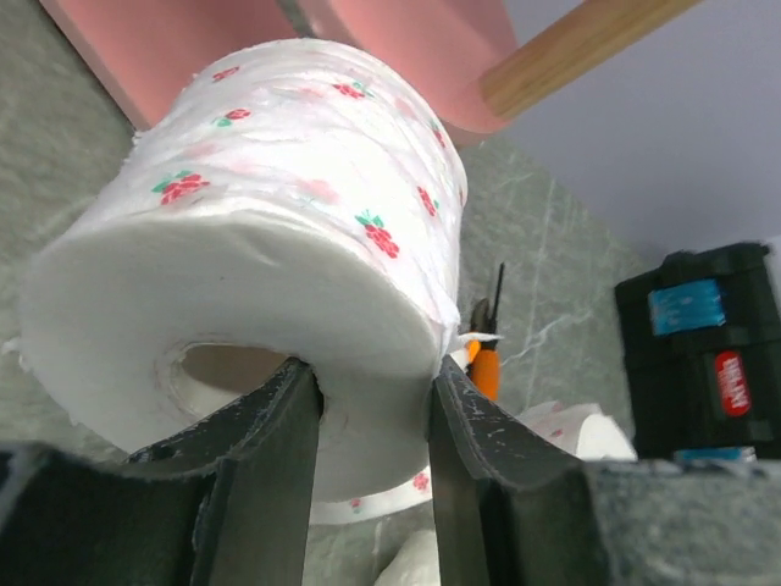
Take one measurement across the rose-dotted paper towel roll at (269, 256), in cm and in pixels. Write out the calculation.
Physical size ~ 8.6 cm
Edge pixels: (90, 209), (454, 305)
Size in the image = sqrt((454 - 90)**2 + (305 - 209)**2) = 376 px
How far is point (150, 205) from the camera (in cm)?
10.2
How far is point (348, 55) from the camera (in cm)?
17.1
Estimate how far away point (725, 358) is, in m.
0.660
